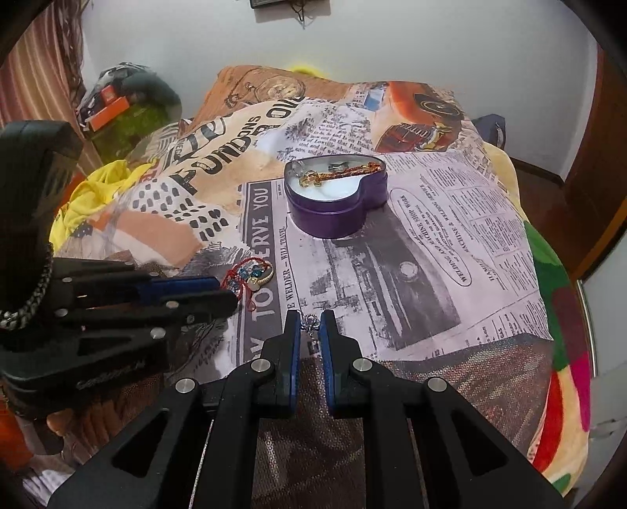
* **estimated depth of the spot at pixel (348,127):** 31.0 cm.
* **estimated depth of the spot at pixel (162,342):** 8.1 cm.
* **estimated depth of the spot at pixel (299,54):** 99.3 cm.
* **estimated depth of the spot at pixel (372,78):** 104.5 cm.
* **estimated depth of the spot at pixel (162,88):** 109.3 cm.
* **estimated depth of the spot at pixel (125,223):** 18.6 cm.
